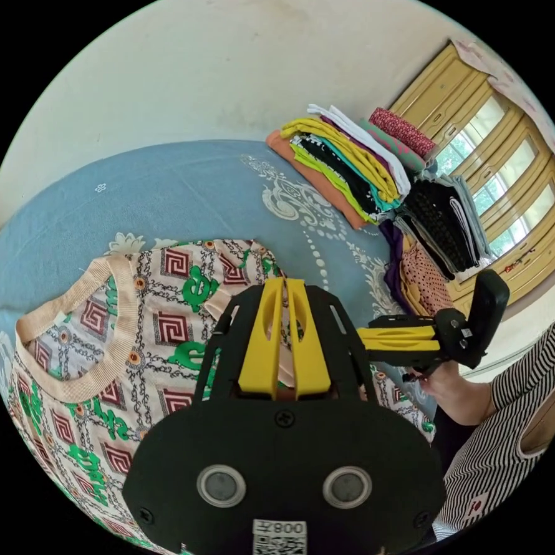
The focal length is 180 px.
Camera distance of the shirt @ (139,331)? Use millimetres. about 145 millimetres
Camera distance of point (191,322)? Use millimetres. about 178 millimetres
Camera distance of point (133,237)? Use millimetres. about 186 millimetres
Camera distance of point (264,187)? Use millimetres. about 364 millimetres
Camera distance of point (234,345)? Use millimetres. about 75 millimetres
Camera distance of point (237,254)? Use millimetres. about 247 millimetres
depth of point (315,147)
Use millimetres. about 415 millimetres
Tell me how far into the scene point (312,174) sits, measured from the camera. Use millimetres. about 450 millimetres
